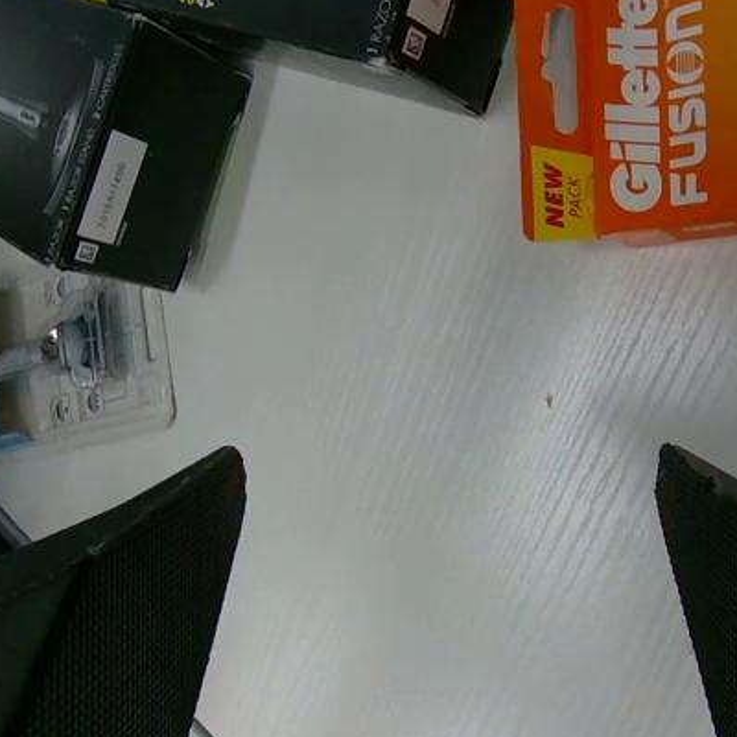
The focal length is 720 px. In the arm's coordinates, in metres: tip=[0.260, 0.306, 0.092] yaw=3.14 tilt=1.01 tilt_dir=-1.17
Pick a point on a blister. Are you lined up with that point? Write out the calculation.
Blister: at (45, 373)
Spot straight below the gripper: (593, 438)
Gap right in the picture ≈ -0.300 m
Gap up in the picture ≈ 0.026 m
Picture right, in the arm's axes = (cos(yaw), sin(yaw)) = (cos(3.14), sin(3.14)) = (-1.000, 0.002)
Picture up, in the arm's axes = (-sin(yaw), cos(yaw)) = (-0.002, -1.000)
Move = gap right × picture right + gap up × picture up = -0.300 × (-1.000, 0.002) + 0.026 × (-0.002, -1.000) = (0.300, -0.027) m
Goal = tip + move = (0.260, 0.306) + (0.300, -0.027) = (0.560, 0.279) m
Distance to move = √(0.300² + (-0.027)²) = 0.301 m
Lined up (within 0.02 m)? 0.301 ≥ 0.02, so no
